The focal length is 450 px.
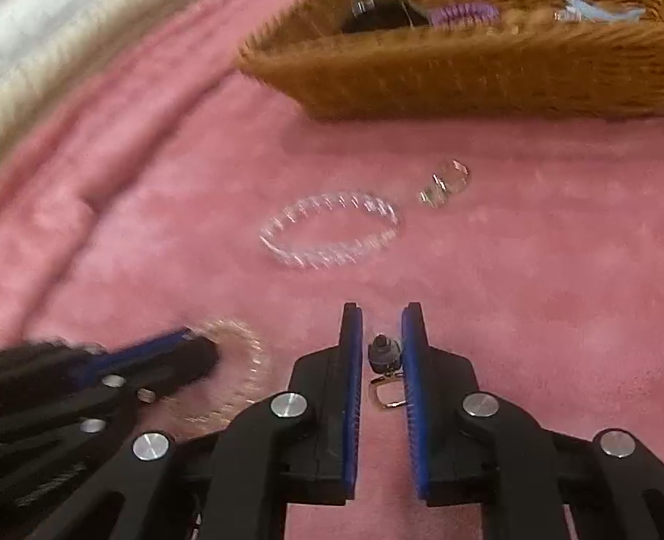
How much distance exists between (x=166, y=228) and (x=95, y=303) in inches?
2.63

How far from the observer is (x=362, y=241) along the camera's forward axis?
0.653ft

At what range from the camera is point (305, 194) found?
0.236 metres

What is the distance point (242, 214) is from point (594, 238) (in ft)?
0.592

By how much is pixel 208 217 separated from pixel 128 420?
150 millimetres

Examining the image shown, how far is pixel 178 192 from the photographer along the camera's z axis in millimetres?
289

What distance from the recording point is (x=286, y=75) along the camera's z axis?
0.228 meters

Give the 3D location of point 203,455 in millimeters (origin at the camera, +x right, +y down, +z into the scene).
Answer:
(-24, 35, 76)

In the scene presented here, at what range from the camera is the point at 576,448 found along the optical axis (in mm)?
70

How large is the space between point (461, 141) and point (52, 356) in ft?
0.711

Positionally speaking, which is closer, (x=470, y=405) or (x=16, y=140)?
(x=470, y=405)

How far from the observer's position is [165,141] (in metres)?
0.353

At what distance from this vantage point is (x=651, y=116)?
0.170 metres

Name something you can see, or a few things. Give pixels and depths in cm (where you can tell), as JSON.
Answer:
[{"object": "wicker basket", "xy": [493, 83], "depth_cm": 19.3}, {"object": "blurred spiral bracelet", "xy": [240, 372]}, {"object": "purple spiral tie", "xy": [464, 14]}, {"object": "blue clip", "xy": [602, 12]}, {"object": "clear bead bracelet", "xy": [331, 231]}, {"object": "small earring", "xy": [385, 361], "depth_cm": 12.8}]

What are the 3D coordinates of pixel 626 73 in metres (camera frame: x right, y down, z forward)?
(0.129, -0.084, 0.151)

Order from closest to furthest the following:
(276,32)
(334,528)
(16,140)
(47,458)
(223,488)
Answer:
(223,488)
(47,458)
(334,528)
(276,32)
(16,140)

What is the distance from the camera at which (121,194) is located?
324 millimetres
